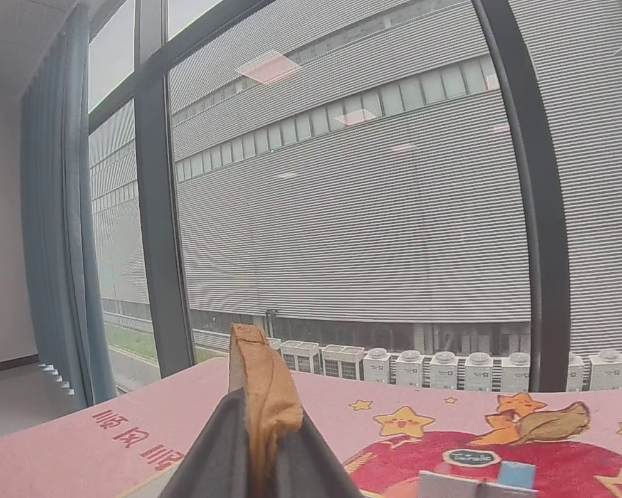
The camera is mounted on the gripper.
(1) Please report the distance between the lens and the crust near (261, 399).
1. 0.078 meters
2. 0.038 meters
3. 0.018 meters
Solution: 1. 0.078 meters
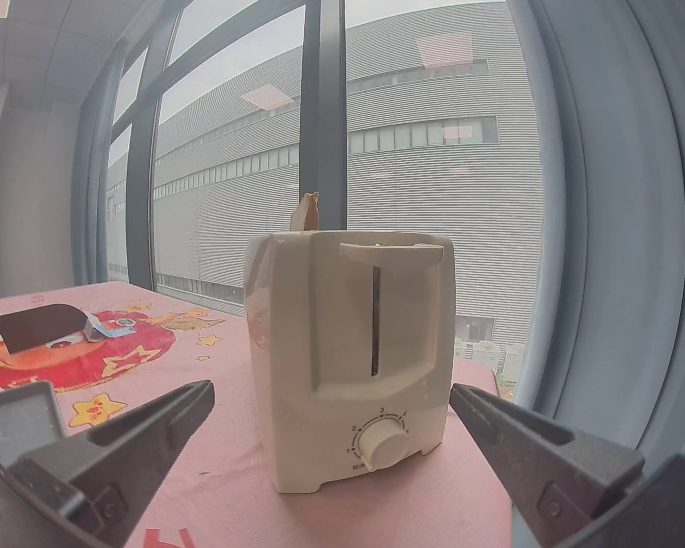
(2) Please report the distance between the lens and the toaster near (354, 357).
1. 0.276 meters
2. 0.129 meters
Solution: 2. 0.129 meters
